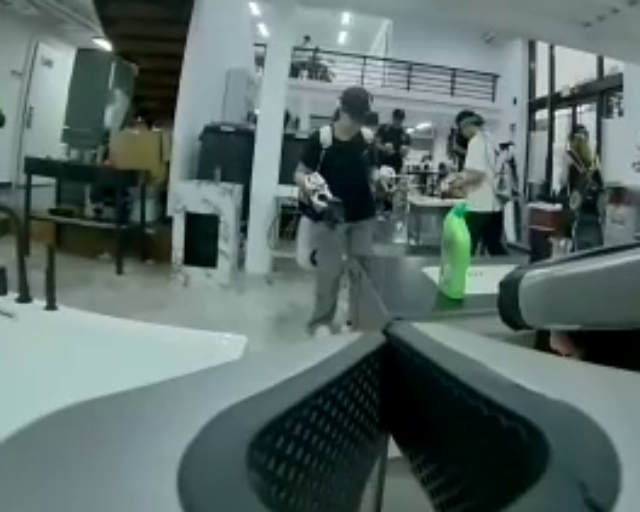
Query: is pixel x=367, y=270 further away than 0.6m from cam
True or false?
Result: true
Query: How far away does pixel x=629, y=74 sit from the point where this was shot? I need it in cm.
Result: Estimated at 354.0cm.
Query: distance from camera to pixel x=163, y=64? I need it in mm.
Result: About 4012mm.
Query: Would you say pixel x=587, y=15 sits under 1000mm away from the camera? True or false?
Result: false
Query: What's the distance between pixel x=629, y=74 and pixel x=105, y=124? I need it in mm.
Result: 6625mm
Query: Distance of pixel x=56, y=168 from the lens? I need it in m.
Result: 2.753m from the camera.
